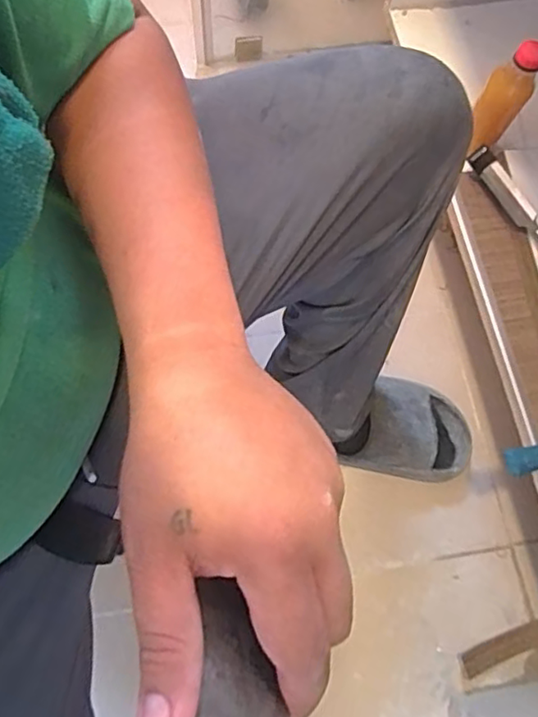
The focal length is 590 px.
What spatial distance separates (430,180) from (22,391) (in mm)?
319

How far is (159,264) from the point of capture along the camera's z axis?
0.866ft

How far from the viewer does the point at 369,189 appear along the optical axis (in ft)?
1.36

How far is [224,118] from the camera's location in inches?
15.98

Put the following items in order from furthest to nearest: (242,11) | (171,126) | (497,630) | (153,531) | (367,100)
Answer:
(242,11), (497,630), (367,100), (171,126), (153,531)

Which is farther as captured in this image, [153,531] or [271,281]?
[271,281]

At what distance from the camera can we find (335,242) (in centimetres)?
43.9

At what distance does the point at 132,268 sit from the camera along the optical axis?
26.5 cm

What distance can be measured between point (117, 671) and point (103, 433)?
15.81 inches

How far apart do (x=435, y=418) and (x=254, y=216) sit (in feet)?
1.55

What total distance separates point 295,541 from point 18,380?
0.538 feet

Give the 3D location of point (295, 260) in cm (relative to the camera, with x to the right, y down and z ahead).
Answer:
(1.9, -7.4, 42.8)

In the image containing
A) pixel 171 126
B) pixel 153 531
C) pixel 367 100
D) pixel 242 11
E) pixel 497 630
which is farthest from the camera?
pixel 242 11

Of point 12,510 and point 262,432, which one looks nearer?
point 262,432

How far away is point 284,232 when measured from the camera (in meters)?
0.41

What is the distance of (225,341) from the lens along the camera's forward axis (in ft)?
0.85

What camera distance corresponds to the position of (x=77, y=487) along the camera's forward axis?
416 millimetres

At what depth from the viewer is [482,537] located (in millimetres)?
794

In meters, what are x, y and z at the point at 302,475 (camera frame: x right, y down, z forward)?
(0.012, 0.041, 0.236)

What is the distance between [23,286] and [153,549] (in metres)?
0.15

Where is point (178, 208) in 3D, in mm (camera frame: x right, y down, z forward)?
(-45, -75, 281)

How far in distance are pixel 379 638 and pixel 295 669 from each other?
22.93 inches

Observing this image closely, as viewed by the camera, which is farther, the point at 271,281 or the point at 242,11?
the point at 242,11
